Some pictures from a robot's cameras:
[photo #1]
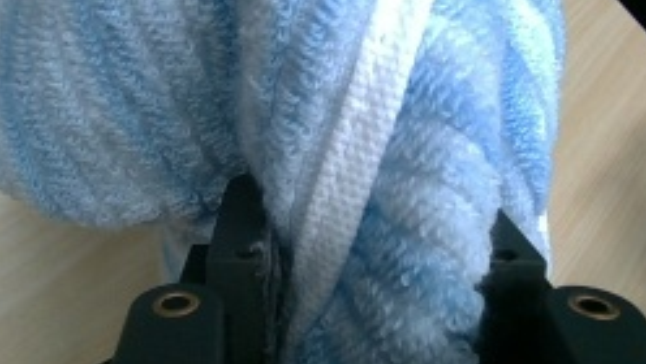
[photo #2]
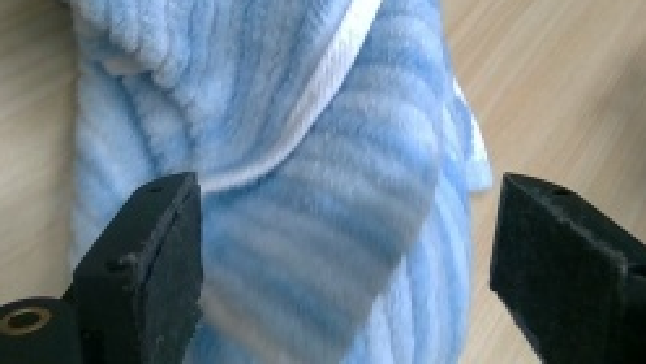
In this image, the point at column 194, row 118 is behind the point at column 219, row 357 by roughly 2cm.
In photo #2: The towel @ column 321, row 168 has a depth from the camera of 12cm.
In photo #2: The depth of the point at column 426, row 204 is 12cm.
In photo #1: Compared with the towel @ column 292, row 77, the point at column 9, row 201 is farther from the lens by 12cm.
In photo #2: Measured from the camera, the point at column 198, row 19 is 13cm away.
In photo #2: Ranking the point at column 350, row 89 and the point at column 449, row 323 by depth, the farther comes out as the point at column 449, row 323.
